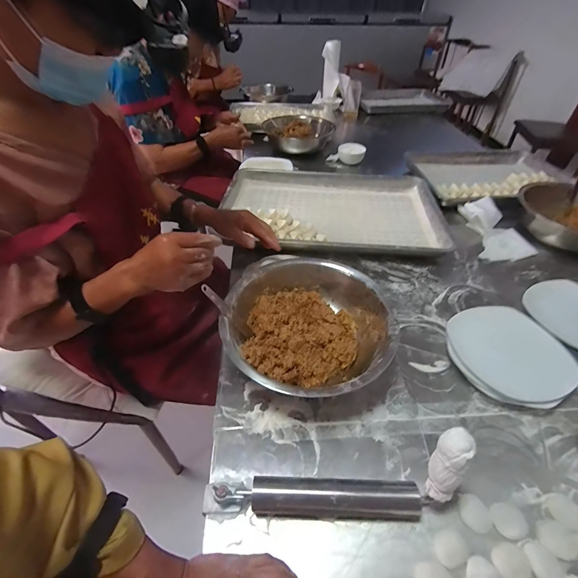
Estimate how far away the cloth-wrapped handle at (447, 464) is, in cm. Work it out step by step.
Opposite edges: (464, 428), (431, 498)
Actual size ≈ 8.6 cm
Size in the image = √((464 - 431)² + (498 - 428)²) = 77 px
Focal length ≈ 310 px
Distance = focal length · actual size / size in the image = 310 · 8.6 / 77 = 34.6 cm
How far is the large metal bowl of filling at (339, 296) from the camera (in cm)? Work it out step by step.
Opposite edges: (218, 328), (399, 328)
Actual size ≈ 31.3 cm
Size in the image = 399 - 218 = 181 px
Distance = focal length · actual size / size in the image = 310 · 31.3 / 181 = 53.6 cm
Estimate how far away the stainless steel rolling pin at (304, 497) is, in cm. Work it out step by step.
Opposite edges: (212, 494), (422, 503)
Actual size ≈ 25.6 cm
Size in the image = √((422 - 212)² + (503 - 494)²) = 210 px
Distance = focal length · actual size / size in the image = 310 · 25.6 / 210 = 37.8 cm
